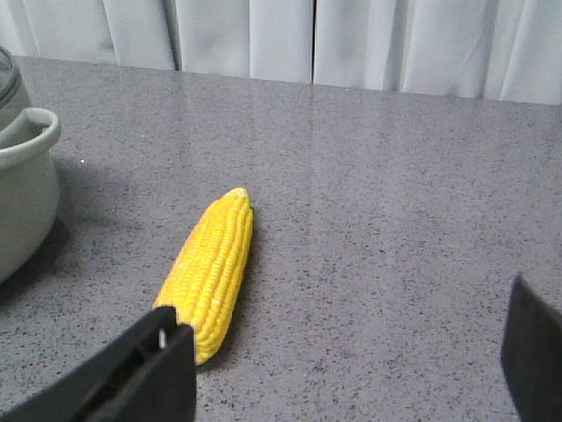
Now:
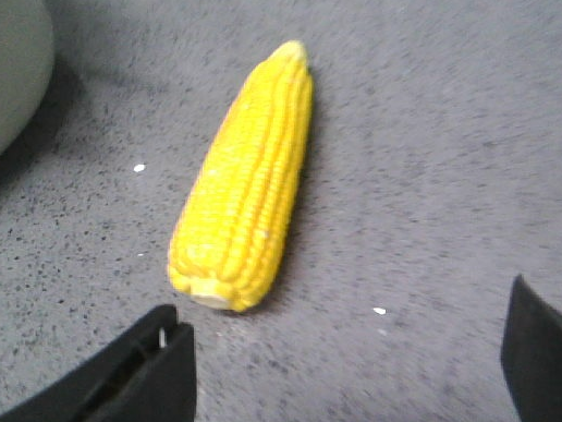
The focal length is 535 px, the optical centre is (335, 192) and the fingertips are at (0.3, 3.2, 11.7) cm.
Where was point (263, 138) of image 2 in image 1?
[218, 243]
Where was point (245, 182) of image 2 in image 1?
[205, 269]
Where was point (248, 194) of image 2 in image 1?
[207, 277]
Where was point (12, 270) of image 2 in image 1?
[19, 355]
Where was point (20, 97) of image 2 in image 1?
[35, 230]
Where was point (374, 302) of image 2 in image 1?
[299, 357]
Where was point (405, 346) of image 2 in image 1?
[323, 382]
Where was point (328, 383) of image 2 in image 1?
[265, 410]
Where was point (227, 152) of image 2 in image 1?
[191, 253]
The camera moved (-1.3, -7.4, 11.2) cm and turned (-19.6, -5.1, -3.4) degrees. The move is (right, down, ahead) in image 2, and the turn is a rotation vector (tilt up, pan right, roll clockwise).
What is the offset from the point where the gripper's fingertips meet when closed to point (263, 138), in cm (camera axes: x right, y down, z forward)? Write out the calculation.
Same point in image 1: (218, 243)
Lens distortion: small
Without the rotation = (218, 243) rotated by (19.6, 5.1, 3.4) degrees = (268, 52)
Disparity in y = 52 − 138 = -86 px
Pixels from centre = 52 − 192 = -140 px
Depth = (focal length × move down − pixels from centre × move ahead) / disparity = (535 × (-7.4) − (-140) × 11.2) / (-86) = (-3959 − (-1568)) / (-86) = -2391 / (-86) = 27.8 cm
Right of the camera = (x − centre x) × depth / focal length = (263 − 335) × 27.8 / 535 = -3.7 cm
Down from the camera = (y − centre y) × depth / focal length = (138 − 192) × 27.8 / 535 = -2.8 cm
Offset = (right, down, depth) − fingertips = (-3.7, -2.8, 27.8) − (0.3, 3.2, 11.7) = (-4.0, -6.0, 16.1) cm
Would closing now pinch that exact spot? no
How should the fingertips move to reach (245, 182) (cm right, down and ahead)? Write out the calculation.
Same point in image 1: (205, 269)
Lens distortion: small
Without the rotation = (205, 269) rotated by (19.6, 5.1, 3.4) degrees = (255, 78)
Disparity in y = 78 − 182 = -104 px
Pixels from centre = 78 − 192 = -114 px
Depth = (focal length × move down − pixels from centre × move ahead) / disparity = (535 × (-7.4) − (-114) × 11.2) / (-104) = (-3959 − (-1276.8)) / (-104) = -2682.2 / (-104) = 25.8 cm
Right of the camera = (x − centre x) × depth / focal length = (245 − 335) × 25.8 / 535 = -4.3 cm
Down from the camera = (y − centre y) × depth / focal length = (182 − 192) × 25.8 / 535 = -0.5 cm
Offset = (right, down, depth) − fingertips = (-4.3, -0.5, 25.8) − (0.3, 3.2, 11.7) = (-4.6, -3.7, 14.1) cm
Would closing now pinch that exact spot? no
